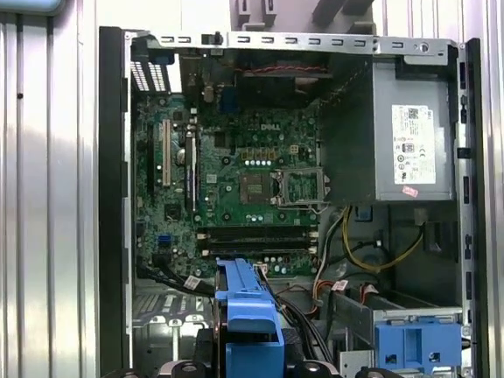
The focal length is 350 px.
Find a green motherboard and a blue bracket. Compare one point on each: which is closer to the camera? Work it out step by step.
Green motherboard: at (254, 177), depth ≈ 46.7 cm
Blue bracket: at (427, 343), depth ≈ 32.2 cm
Comparison: 32.2 < 46.7
Answer: blue bracket
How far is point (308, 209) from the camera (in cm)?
47.2
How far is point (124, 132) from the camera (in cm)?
30.7
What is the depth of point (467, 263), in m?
0.330
